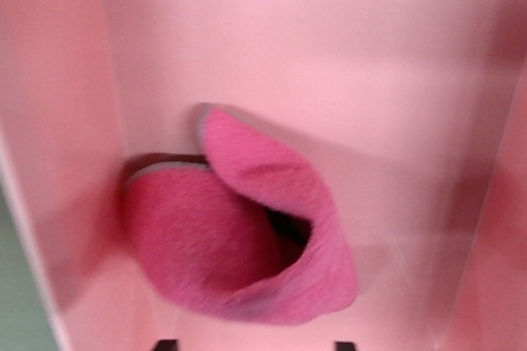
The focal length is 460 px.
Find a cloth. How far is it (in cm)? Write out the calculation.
Location: (246, 224)
Edges: (179, 161), (310, 319)
Size in pixels = sqrt((310 - 179)^2 + (319 - 161)^2) = 205 px
True size ≈ 11.0 cm
Distance = focal length * true size / size in pixels = 460 * 11.0 / 205 = 24.7 cm
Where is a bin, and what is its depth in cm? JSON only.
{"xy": [500, 150], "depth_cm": 27.3}
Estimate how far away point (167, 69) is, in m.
0.239
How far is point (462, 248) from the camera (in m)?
0.311
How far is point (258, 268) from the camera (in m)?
0.240
